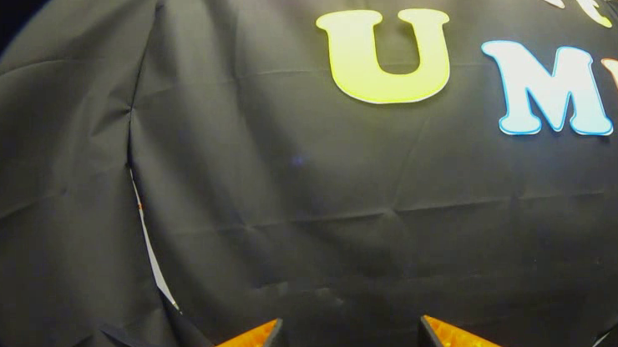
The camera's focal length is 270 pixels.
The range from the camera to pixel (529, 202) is 48.8 centimeters.
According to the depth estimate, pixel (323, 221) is 57.1 centimeters from the camera.
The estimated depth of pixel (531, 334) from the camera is 46.1 centimeters.
